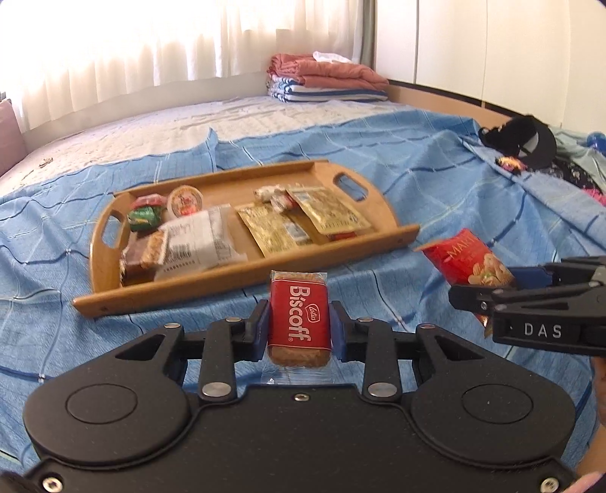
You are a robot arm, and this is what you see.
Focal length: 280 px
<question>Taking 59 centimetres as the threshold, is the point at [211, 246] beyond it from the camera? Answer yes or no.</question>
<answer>no</answer>
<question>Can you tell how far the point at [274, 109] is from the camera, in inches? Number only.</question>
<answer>43.2</answer>
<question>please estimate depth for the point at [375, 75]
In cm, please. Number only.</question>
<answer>124.6</answer>
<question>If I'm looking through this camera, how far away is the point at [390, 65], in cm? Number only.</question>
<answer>127.9</answer>
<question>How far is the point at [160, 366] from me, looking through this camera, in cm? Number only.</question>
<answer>6.5</answer>
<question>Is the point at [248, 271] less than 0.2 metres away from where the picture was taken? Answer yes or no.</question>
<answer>no</answer>
